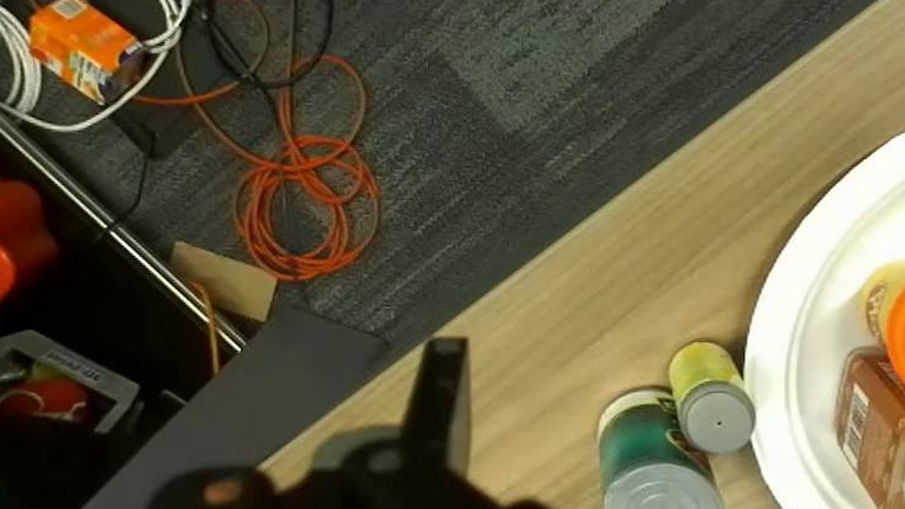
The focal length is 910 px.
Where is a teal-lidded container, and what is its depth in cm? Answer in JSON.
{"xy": [658, 486], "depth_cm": 32.7}
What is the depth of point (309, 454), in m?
0.401
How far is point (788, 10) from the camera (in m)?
1.361
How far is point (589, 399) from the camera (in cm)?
39.0
